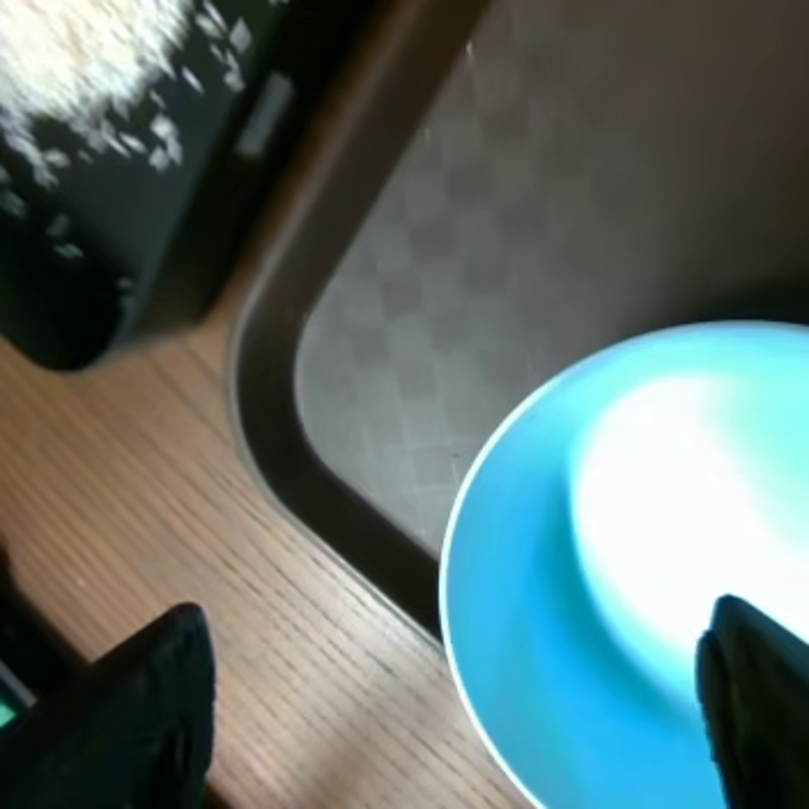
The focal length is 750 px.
Relative to the end effector, the light blue bowl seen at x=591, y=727 falls on the right.
